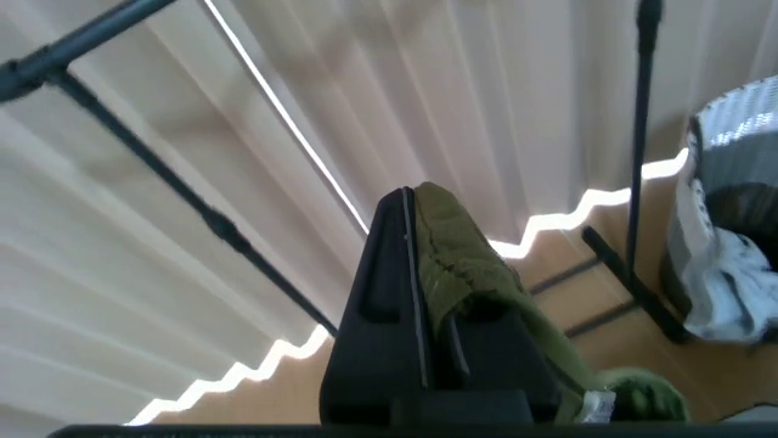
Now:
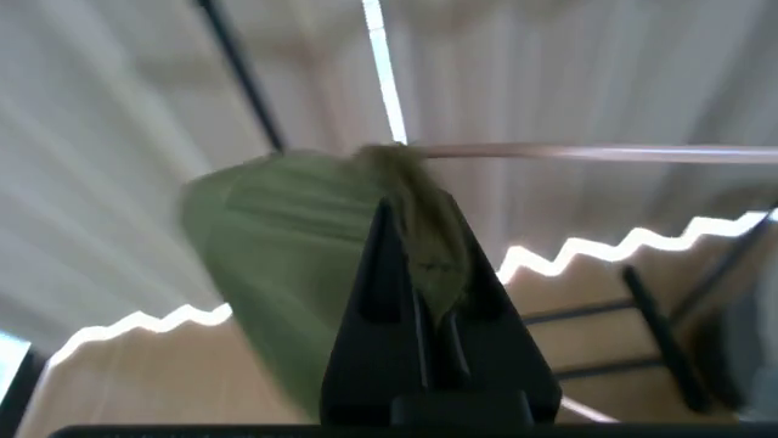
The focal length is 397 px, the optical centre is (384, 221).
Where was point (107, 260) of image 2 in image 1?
[110, 352]
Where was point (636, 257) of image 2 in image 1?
[591, 218]
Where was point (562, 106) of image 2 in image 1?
[454, 103]
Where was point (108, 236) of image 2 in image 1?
[104, 328]
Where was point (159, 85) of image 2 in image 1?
[108, 180]
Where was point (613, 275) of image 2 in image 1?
[574, 240]
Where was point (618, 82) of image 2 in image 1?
[492, 69]
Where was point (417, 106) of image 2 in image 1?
[329, 138]
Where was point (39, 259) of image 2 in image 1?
[48, 367]
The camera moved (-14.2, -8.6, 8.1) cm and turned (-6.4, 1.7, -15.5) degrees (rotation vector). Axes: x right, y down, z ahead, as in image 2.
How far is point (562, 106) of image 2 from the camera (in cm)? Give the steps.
In image 1: (454, 103)
Lens distortion: small
Without the rotation = (454, 103) rotated by (6.4, -1.7, 15.5) degrees = (480, 77)
Shift in x = 480 - 562 = -82 px
Pixels from centre = 480 - 384 = 96 px
Depth = (focal length * move right - pixels from centre * move ahead) / shift = (397 * (-14.2) - 96 * 8.1) / (-82) = (-5637.4 - 777.6) / (-82) = -6415 / (-82) = 78.2 cm
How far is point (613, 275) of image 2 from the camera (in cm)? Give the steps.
In image 1: (574, 240)
Lens distortion: small
Without the rotation = (574, 240) rotated by (6.4, -1.7, 15.5) degrees = (553, 244)
Shift in x = 553 - 613 = -60 px
Pixels from centre = 553 - 384 = 169 px
Depth = (focal length * move right - pixels from centre * move ahead) / shift = (397 * (-14.2) - 169 * 8.1) / (-60) = (-5637.4 - 1368.9) / (-60) = -7006.3 / (-60) = 116.8 cm
